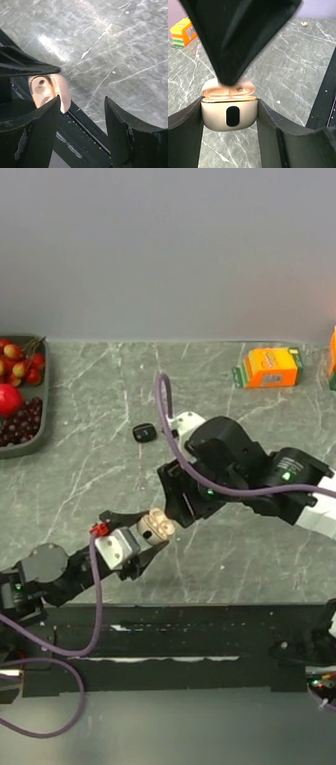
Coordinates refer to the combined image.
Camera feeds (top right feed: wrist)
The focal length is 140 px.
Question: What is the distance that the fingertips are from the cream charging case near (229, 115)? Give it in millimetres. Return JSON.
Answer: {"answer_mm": 33}

